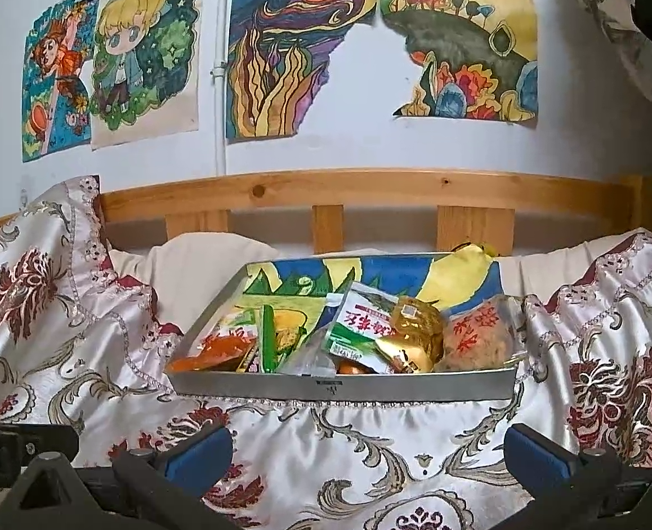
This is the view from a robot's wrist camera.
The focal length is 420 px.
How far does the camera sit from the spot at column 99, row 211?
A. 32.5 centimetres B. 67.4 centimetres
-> B
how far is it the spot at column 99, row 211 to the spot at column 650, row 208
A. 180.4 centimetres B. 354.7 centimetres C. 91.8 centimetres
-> C
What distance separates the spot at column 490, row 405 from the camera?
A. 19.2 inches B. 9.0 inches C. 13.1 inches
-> C
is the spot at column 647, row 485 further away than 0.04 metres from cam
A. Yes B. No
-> A
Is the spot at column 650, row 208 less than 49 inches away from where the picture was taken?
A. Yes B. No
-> A
